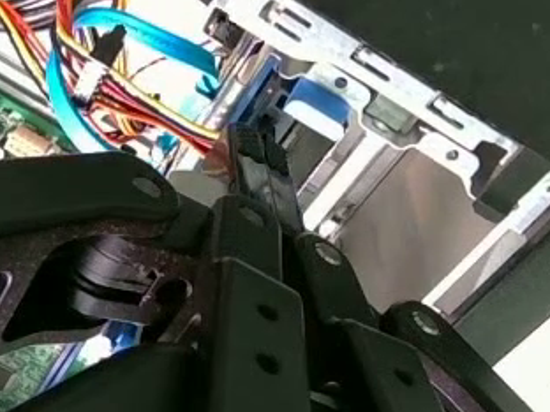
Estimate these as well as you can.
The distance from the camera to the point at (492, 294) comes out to 19.5 centimetres.
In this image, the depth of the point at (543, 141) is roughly 17.2 centimetres.
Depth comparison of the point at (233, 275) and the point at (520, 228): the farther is the point at (520, 228).
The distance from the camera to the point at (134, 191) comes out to 11.1 centimetres.
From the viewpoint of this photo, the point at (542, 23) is 15.9 centimetres away.
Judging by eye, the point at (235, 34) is 29.3 centimetres from the camera.
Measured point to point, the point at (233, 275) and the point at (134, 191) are 2.4 centimetres apart.
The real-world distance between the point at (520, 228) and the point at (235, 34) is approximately 15.1 centimetres.
